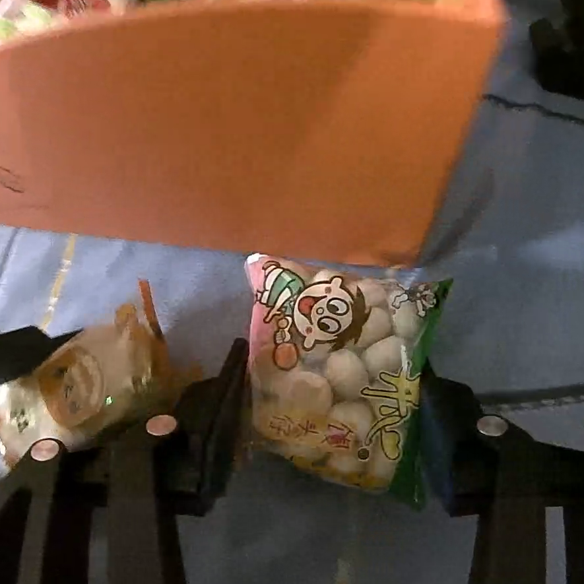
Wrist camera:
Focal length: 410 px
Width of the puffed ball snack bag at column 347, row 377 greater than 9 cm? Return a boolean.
False
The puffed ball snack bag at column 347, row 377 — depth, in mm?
It's 102 mm away.
